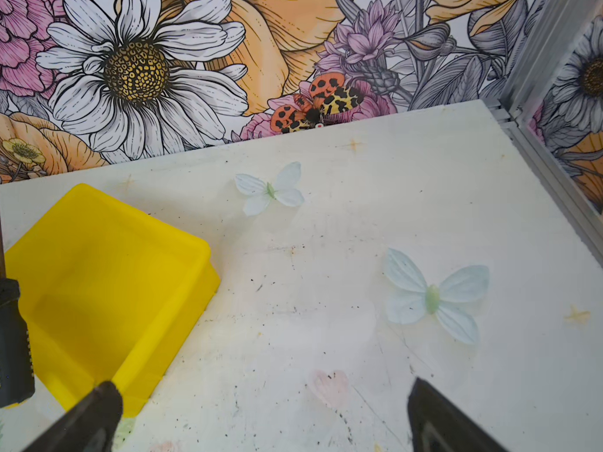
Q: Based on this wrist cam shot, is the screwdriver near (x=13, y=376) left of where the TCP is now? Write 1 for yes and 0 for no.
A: 1
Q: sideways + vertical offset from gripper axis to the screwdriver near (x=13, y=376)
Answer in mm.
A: left: 197 millimetres, then down: 115 millimetres
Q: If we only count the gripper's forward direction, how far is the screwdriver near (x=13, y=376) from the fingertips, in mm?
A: approximately 99 millimetres
